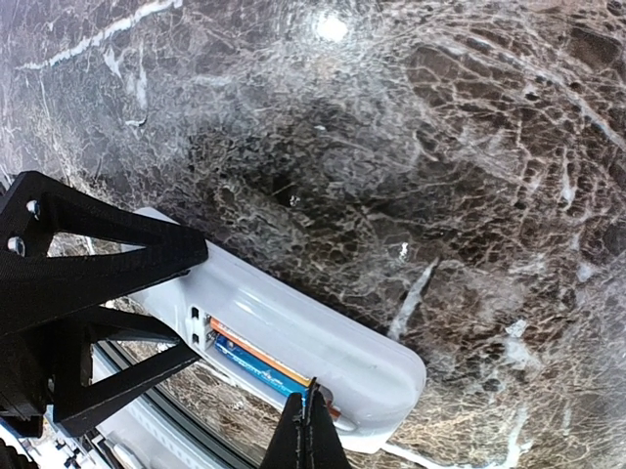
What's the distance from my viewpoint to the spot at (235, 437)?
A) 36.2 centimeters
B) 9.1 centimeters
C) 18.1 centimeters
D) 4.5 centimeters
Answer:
C
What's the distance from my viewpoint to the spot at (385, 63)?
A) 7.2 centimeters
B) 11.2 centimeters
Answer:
A
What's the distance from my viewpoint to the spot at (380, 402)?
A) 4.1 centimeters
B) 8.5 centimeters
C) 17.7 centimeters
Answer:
B
